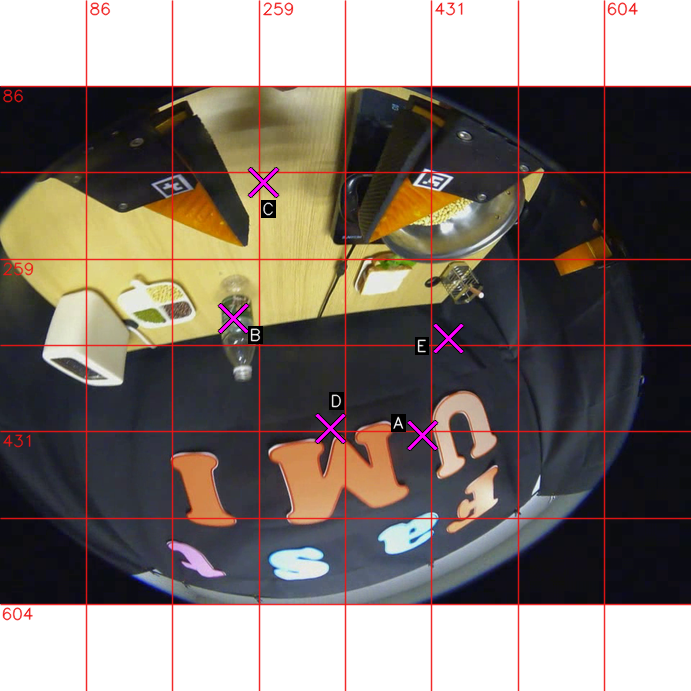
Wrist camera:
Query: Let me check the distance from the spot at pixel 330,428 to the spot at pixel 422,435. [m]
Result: Approximately 0.290 meters.
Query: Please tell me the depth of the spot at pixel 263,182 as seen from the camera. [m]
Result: Approximately 0.228 meters.
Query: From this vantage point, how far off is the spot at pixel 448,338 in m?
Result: Approximately 0.820 meters.
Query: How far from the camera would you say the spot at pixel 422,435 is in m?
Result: Approximately 0.637 meters.
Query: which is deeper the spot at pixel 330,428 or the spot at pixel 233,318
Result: The spot at pixel 330,428.
